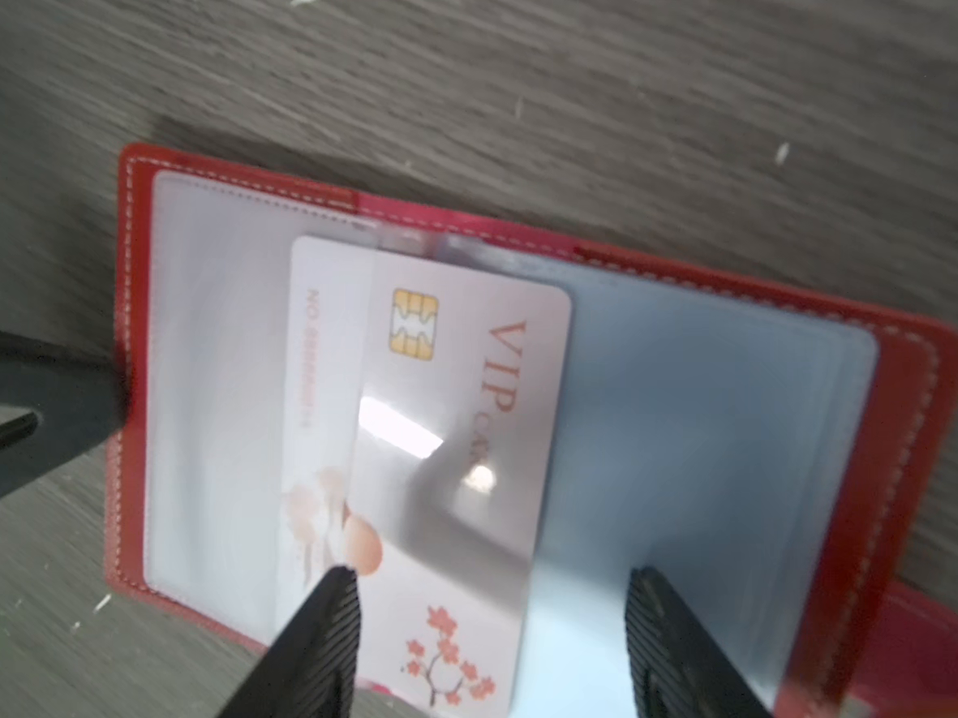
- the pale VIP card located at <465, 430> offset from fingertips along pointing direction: 14 millimetres
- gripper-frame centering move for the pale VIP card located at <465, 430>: 9 millimetres to the left / 21 millimetres up
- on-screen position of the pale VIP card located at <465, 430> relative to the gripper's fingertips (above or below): above
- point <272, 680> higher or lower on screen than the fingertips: lower
